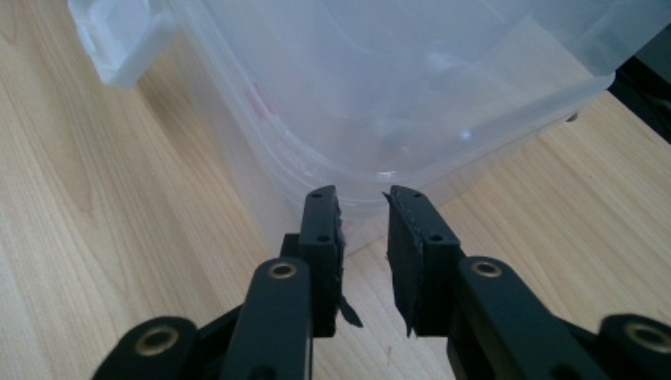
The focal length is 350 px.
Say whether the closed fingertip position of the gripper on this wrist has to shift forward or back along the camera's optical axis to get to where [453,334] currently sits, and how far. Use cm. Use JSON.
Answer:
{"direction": "back", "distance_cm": 3.8}

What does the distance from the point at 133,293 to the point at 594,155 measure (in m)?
0.38

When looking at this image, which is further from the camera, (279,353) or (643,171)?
(643,171)

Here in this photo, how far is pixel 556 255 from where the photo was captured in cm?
25.1

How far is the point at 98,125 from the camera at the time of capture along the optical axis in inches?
8.50

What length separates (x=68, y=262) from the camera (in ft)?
0.58

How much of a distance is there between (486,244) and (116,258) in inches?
9.08

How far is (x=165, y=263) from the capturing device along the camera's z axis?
0.612ft

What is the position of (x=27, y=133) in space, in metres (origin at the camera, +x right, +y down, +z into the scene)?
(-0.183, -0.034, 0.203)

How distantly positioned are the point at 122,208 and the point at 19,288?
5.7cm

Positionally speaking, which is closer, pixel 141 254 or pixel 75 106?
pixel 141 254

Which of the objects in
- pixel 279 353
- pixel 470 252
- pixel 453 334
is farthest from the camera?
pixel 470 252

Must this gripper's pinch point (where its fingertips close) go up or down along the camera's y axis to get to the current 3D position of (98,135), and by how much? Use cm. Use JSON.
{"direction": "up", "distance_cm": 4.1}

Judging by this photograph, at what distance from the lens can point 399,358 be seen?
191 mm

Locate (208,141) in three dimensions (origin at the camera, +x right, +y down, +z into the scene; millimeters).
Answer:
(-84, -32, 229)

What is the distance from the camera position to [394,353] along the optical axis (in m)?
0.19

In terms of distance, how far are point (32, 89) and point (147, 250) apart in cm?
13.6

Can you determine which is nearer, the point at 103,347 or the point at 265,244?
the point at 103,347

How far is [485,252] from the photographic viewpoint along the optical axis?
0.781ft

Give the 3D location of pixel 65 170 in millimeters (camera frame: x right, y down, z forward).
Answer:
(-156, -12, 198)

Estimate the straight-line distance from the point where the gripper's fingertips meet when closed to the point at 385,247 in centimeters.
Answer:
11.6

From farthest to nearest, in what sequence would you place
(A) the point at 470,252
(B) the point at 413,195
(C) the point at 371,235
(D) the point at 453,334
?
(A) the point at 470,252 > (C) the point at 371,235 > (B) the point at 413,195 > (D) the point at 453,334

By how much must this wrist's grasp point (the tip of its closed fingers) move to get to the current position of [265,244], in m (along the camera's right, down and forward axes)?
(-0.050, 0.026, 0.092)

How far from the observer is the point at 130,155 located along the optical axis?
0.21 m

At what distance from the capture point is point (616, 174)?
310mm

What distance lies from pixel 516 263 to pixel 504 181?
6.9 centimetres

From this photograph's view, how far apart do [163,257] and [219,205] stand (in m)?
0.04
